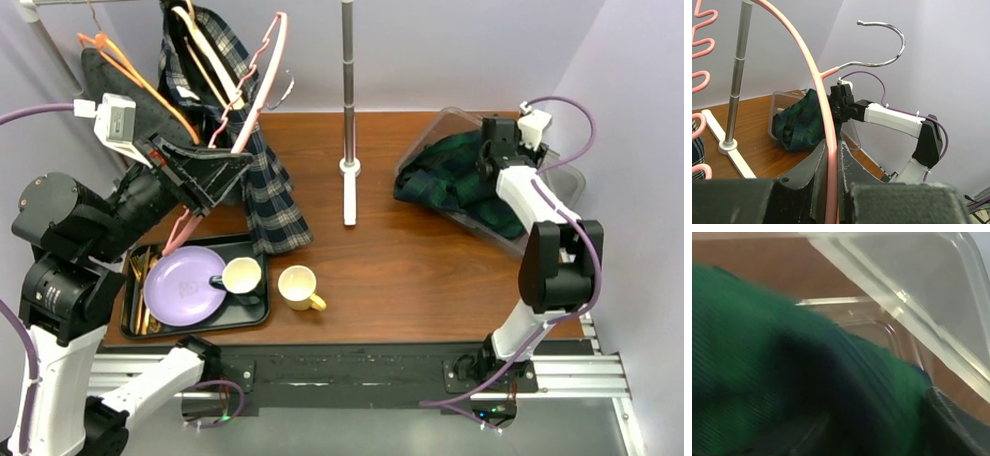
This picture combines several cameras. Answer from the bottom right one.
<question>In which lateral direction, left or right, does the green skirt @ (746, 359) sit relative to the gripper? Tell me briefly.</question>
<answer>With the gripper as reference, the green skirt @ (746, 359) sits to the left.</answer>
